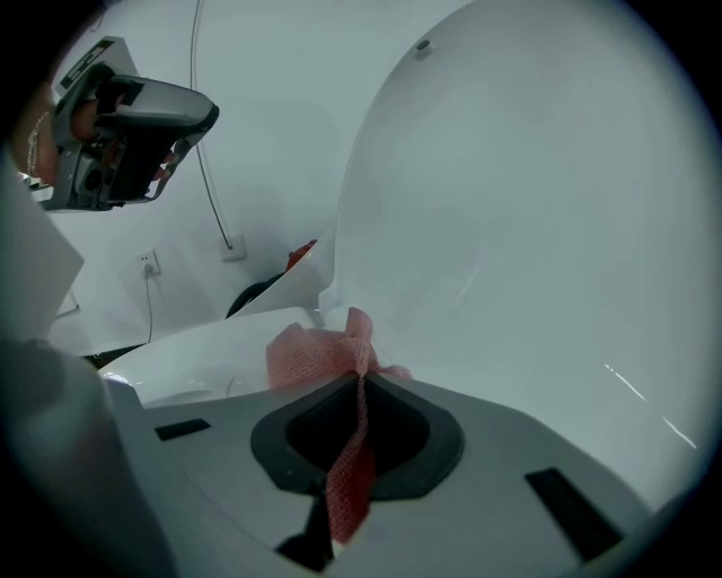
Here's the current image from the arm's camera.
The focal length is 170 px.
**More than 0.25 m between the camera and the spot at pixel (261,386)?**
no

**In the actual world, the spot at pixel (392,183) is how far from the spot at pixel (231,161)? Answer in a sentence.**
The real-world distance between the spot at pixel (392,183) and the spot at pixel (231,161) is approximately 0.637 m.

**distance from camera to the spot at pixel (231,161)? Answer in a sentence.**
The z-distance from the camera to the spot at pixel (231,161) is 0.410 m.

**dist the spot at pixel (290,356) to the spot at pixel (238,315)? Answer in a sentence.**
Between the spot at pixel (290,356) and the spot at pixel (238,315), the distance is 0.116 m.

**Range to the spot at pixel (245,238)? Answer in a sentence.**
Seen from the camera, the spot at pixel (245,238) lies at a depth of 0.535 m.

